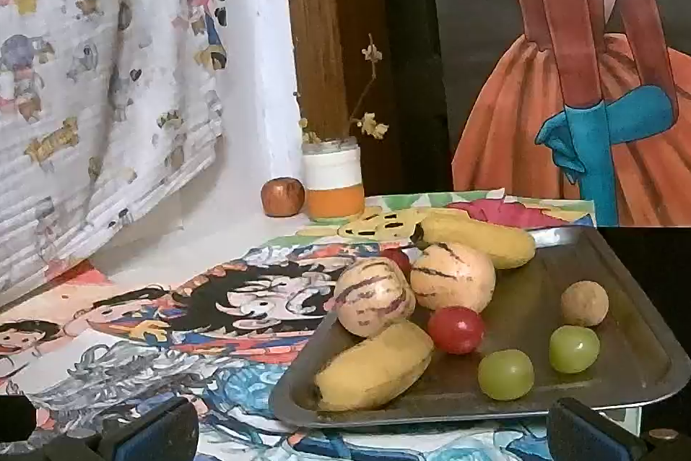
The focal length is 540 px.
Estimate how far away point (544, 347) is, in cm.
29.0
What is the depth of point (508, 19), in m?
0.853
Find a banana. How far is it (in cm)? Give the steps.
Pixel: (380, 368)
Edge pixels: (358, 344), (389, 401)
Apparent span = sqrt((389 - 358)**2 + (401 - 344)**2) = 65 px
Actual span ~ 3.0 cm
Depth = focal length * actual span / apparent span = 540 * 3.0 / 65 = 24.9 cm
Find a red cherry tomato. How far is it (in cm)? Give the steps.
Pixel: (456, 329)
Edge pixels: (455, 306), (455, 354)
Apparent span = 354 - 306 = 48 px
Actual span ~ 2.7 cm
Depth = focal length * actual span / apparent span = 540 * 2.7 / 48 = 30.4 cm
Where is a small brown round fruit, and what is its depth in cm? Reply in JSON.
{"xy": [584, 303], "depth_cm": 29.5}
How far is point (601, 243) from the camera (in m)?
0.405
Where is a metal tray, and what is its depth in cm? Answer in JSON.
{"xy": [640, 368], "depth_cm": 24.3}
